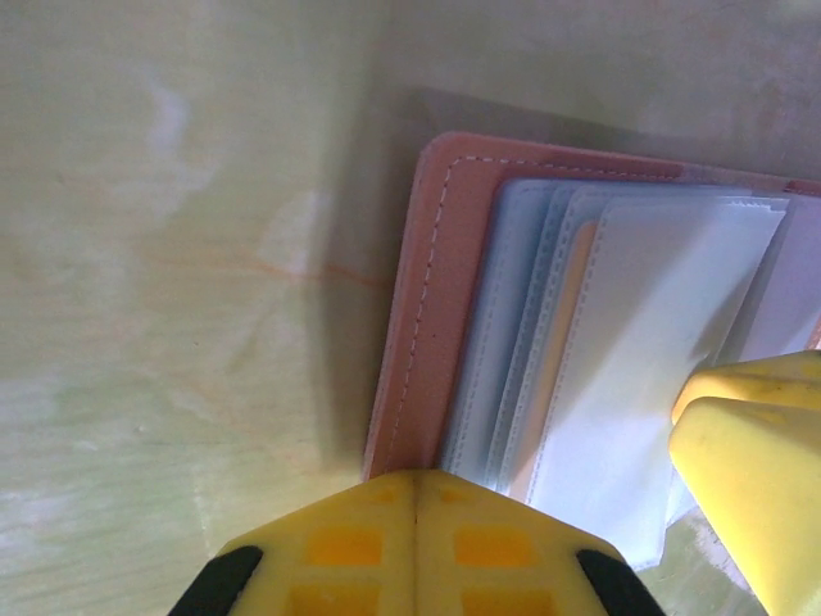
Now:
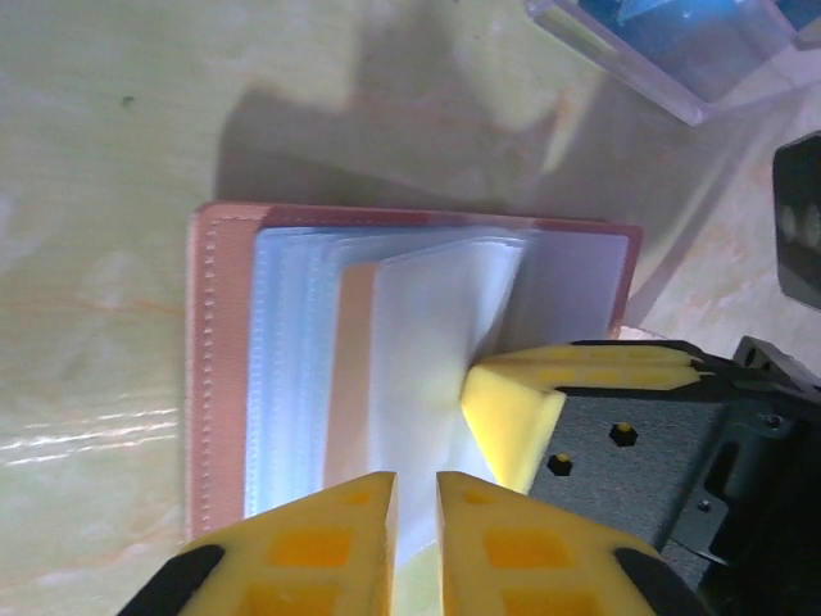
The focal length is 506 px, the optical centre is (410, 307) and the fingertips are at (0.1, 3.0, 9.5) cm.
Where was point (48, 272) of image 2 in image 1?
[224, 218]
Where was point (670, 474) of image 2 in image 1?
out of view
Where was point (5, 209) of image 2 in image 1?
[178, 116]
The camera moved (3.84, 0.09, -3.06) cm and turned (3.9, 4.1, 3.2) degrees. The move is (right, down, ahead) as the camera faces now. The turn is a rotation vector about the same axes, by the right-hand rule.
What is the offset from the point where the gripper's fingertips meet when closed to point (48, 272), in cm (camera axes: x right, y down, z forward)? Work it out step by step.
In image 1: (224, 218)
Lens distortion: small
With the camera's turn undone = (224, 218) rotated by (-3.9, -4.1, -3.2) degrees = (180, 263)
Parallax in x = 180 − 48 = 132 px
Pixels from centre = 180 − 410 = -230 px
Depth = (focal length × move right − pixels from centre × move ahead) ÷ parallax = (506 × 3.84 − (-230) × (-3.06)) ÷ 132 = (1943.04 − 703.8) ÷ 132 = 1239.24 ÷ 132 = 9.4 cm
Right of the camera = (x − centre x) × depth ÷ focal length = (48 − 410) × 9.4 ÷ 506 = -6.7 cm
Down from the camera = (y − centre y) × depth ÷ focal length = (272 − 307) × 9.4 ÷ 506 = -0.7 cm
From the fingertips = (right, down, depth) − fingertips = (-6.7, -0.7, 9.4) − (0.1, 3.0, 9.5) = (-6.8, -3.7, -0.1) cm
Would the fingertips close on that exact spot? no
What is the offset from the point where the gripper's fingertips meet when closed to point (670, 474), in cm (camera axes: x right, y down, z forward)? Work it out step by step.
In image 1: out of view, so can't triangulate
Depth ≈ 11.6 cm
Right of the camera = (x − centre x) × depth ÷ focal length = (670 − 410) × 11.6 ÷ 506 = 6.0 cm
Down from the camera = (y − centre y) × depth ÷ focal length = (474 − 307) × 11.6 ÷ 506 = 3.8 cm
From the fingertips = (right, down, depth) − fingertips = (6.0, 3.8, 11.6) − (0.1, 3.0, 9.5) = (5.9, 0.8, 2.1) cm
Would the fingertips close on that exact spot? no
